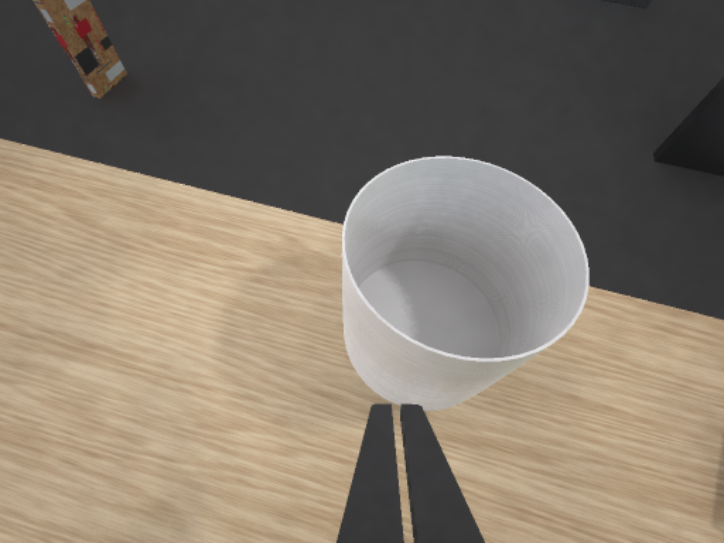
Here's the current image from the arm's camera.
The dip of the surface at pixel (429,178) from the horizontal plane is 90°.
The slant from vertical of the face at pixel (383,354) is 0°.
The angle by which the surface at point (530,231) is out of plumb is 0°.
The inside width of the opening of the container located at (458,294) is 9 centimetres.
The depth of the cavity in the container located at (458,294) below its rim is 9 centimetres.
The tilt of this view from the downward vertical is 31°.
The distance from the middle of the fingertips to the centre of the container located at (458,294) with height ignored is 7 centimetres.
